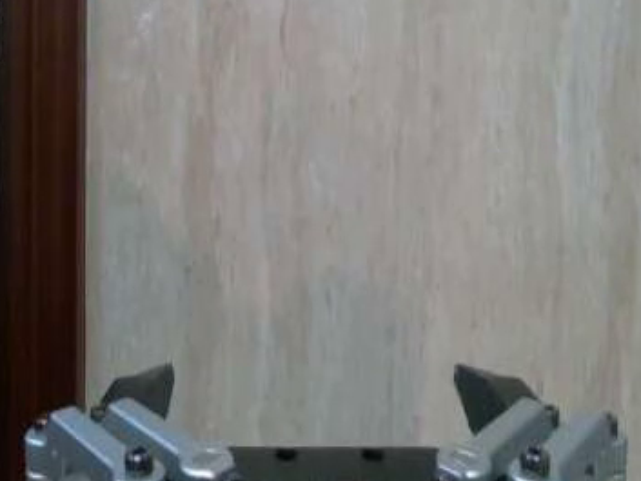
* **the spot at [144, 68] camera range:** 17.6 inches
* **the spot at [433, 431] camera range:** 19.2 inches
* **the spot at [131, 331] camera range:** 18.2 inches
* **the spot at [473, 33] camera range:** 18.2 inches
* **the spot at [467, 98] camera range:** 18.4 inches
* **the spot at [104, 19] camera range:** 17.4 inches
